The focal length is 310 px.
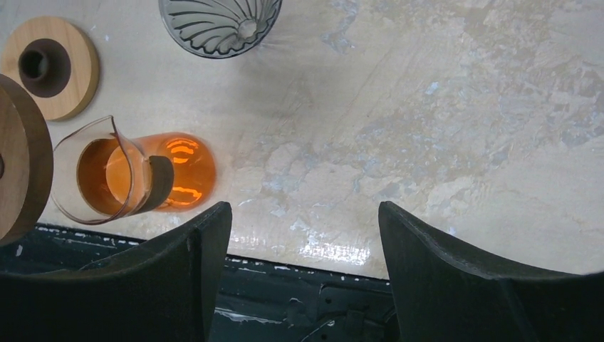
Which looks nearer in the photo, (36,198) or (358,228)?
(36,198)

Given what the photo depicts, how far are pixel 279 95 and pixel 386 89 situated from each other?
0.374 ft

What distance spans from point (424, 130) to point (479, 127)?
55 millimetres

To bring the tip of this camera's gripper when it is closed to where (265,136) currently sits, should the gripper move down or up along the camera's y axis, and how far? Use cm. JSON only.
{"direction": "up", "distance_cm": 5.9}

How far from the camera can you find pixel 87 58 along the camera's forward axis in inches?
13.83

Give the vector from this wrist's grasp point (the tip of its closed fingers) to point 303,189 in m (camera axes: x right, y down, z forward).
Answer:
(-0.004, -0.001, 0.189)

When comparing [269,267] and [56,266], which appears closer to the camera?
[269,267]

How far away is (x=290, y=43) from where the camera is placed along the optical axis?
13.15 inches

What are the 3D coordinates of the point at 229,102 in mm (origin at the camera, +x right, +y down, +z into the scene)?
(-87, -82, 345)

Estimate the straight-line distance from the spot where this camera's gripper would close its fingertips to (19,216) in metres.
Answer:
0.145

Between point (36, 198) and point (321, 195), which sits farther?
point (321, 195)

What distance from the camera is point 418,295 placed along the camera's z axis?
0.320 ft

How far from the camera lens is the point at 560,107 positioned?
11.94 inches

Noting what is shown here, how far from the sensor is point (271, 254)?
346 millimetres

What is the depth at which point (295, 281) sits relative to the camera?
1.116ft

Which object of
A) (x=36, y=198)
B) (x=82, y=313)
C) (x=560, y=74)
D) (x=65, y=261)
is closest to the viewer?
(x=82, y=313)

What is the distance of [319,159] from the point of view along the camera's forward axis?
335 millimetres

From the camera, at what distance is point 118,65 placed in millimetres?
360

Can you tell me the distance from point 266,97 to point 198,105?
79 mm

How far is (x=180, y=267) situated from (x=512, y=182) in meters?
0.331

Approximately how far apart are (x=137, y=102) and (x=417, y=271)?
0.369m

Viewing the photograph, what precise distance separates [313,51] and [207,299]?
0.285m

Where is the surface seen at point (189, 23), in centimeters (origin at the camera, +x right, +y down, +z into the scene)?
(-10.7, -13.7, 27.7)

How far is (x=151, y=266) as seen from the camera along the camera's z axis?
7.5 centimetres

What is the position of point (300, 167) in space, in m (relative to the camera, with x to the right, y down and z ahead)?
(-0.008, -0.009, 0.338)

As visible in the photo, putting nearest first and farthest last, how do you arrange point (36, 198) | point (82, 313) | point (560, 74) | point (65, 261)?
point (82, 313)
point (36, 198)
point (560, 74)
point (65, 261)

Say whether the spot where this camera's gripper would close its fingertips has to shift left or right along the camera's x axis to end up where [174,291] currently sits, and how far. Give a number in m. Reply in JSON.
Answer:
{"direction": "left", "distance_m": 0.036}
